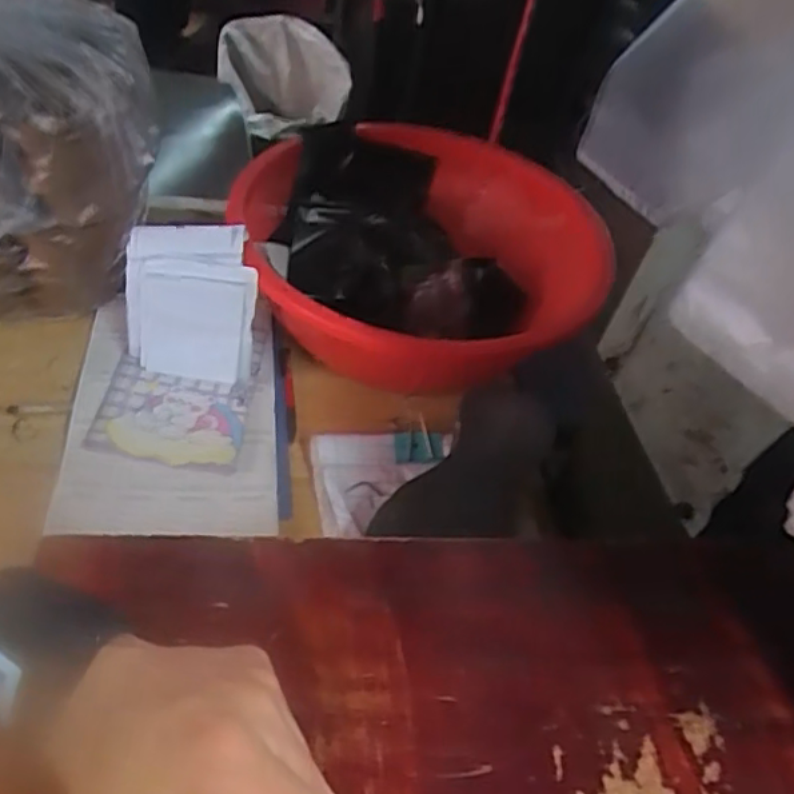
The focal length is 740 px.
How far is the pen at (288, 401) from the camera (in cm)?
76.8
